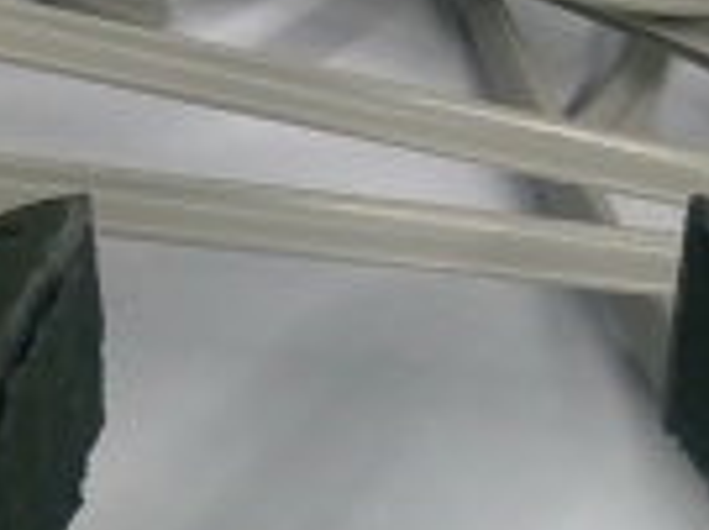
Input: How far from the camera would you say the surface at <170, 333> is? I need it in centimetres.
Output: About 18 cm.
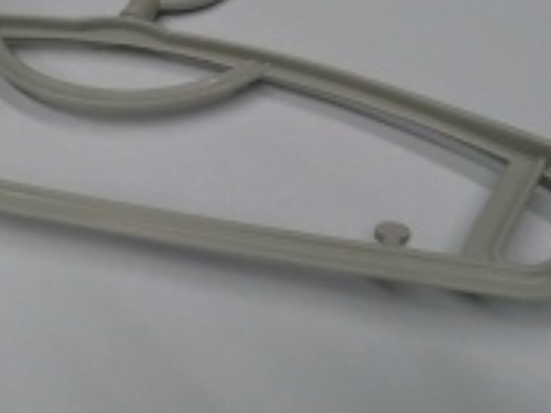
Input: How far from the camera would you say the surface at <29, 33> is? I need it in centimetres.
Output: About 28 cm.
